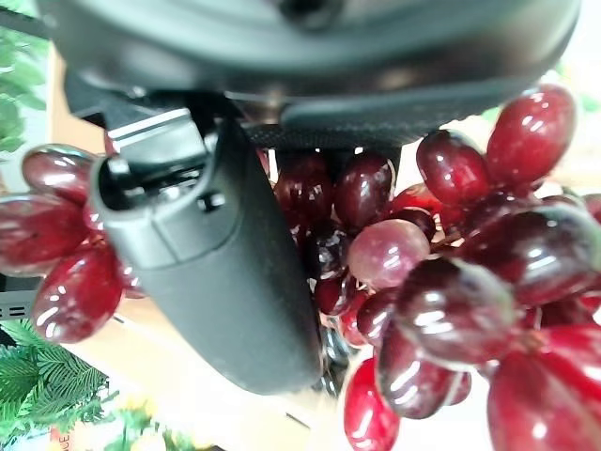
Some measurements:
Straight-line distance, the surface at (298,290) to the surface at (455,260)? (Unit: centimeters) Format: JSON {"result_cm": 4.0}
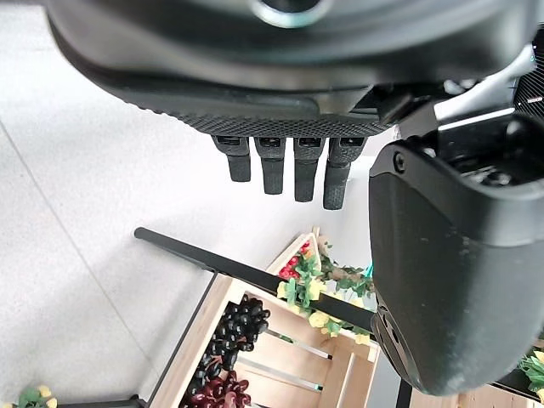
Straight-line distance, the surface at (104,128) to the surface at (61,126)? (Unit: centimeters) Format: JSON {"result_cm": 7.9}
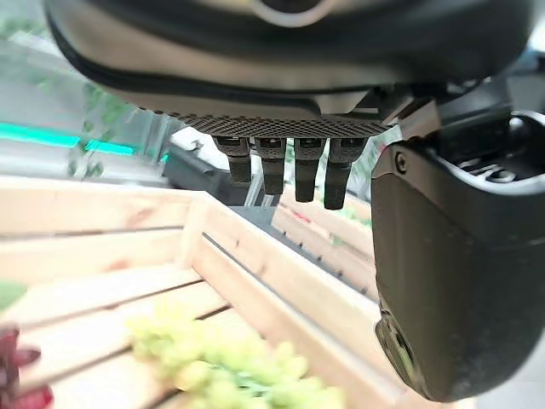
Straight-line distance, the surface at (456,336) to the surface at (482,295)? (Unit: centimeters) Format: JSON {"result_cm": 1.7}
